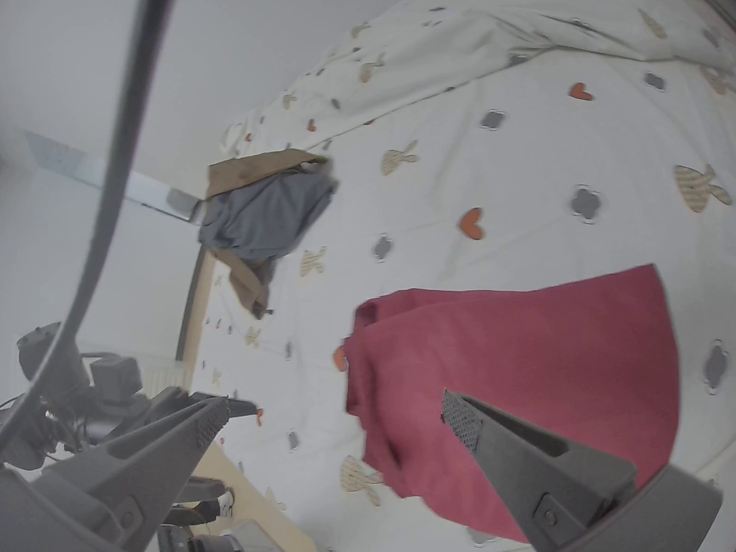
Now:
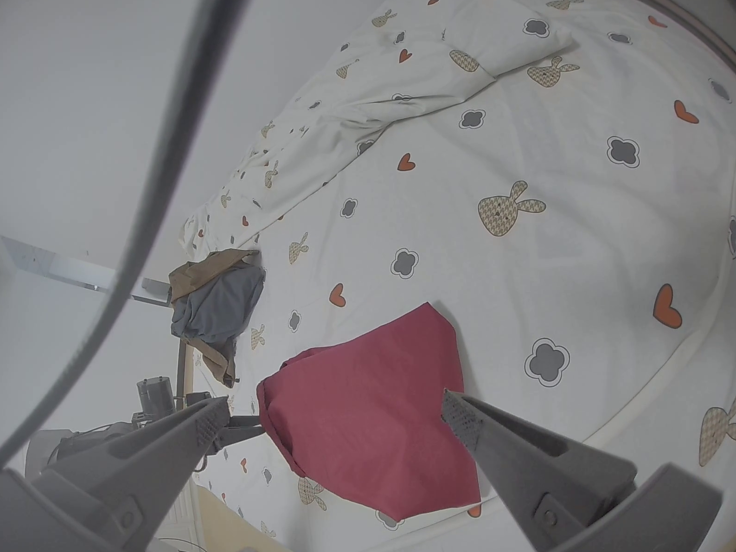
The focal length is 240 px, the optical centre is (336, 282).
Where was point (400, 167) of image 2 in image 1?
[572, 94]
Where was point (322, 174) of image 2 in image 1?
[449, 77]
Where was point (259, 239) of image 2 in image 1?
[330, 146]
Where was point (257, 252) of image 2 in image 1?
[325, 160]
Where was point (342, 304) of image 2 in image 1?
[477, 236]
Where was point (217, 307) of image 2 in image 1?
[267, 214]
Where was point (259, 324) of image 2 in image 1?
[319, 246]
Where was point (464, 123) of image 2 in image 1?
[647, 81]
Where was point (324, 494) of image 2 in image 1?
[382, 487]
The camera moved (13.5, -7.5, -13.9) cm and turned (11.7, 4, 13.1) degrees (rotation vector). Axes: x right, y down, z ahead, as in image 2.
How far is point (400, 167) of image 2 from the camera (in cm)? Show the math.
Match in image 1: (572, 94)
Lens distortion: too large to triangulate
Depth ≈ 40.6 cm
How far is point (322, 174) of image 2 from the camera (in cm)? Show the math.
Match in image 1: (449, 77)
Lens distortion: too large to triangulate
Depth ≈ 56.2 cm
